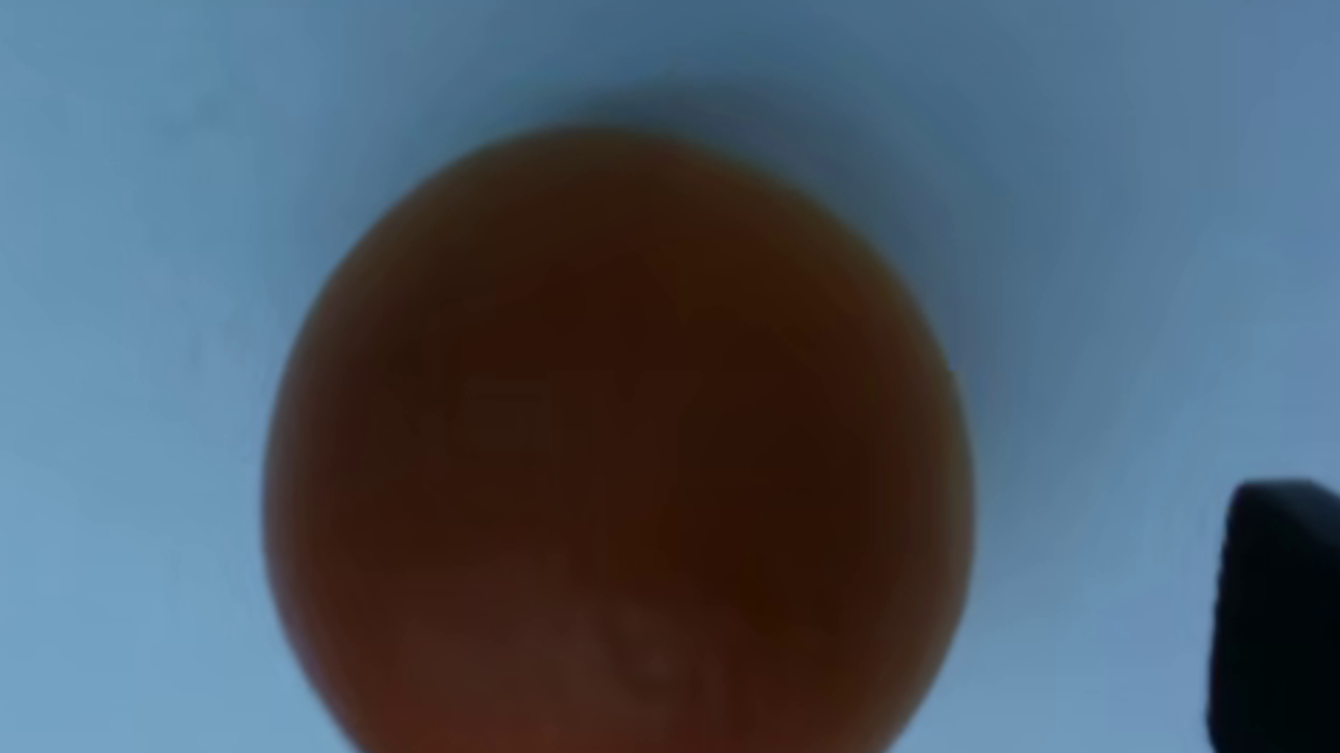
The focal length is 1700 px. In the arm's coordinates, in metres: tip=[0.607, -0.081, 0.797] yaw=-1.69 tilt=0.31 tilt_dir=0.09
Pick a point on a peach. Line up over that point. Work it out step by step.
Peach: pixel (624, 468)
Where the gripper would land: (563, 521)
Offset right in the image ≈ 0.005 m
Offset up in the image ≈ 0.004 m
Image right, in the arm's axes = (cos(yaw), sin(yaw)) = (cos(-1.69), sin(-1.69)) = (-0.119, -0.993)
Image up, in the arm's axes = (-sin(yaw), cos(yaw)) = (0.993, -0.119)
Move = offset right × image right + offset up × image up = 0.005 × (-0.119, -0.993) + 0.004 × (0.993, -0.119) = (0.003, -0.005) m
New position = tip + move = (0.607, -0.081) + (0.003, -0.005) = (0.610, -0.086) m
Distance to move = √(0.003² + (-0.005)²) = 0.006 m
Lined up to begin with (within 0.02 m)? 0.006 < 0.02, so yes
